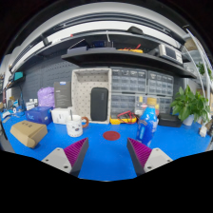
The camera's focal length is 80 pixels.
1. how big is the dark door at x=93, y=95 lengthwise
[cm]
My estimate is 20.8 cm.
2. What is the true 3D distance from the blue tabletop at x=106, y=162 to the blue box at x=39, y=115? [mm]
I get 461 mm.
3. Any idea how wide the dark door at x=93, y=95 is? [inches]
I'd estimate 4.0 in.
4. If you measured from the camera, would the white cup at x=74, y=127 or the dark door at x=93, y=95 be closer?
The white cup is the nearer one.
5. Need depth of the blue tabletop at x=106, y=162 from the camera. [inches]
Roughly 9.4 in.
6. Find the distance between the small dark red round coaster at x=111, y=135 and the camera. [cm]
Its depth is about 40.4 cm.
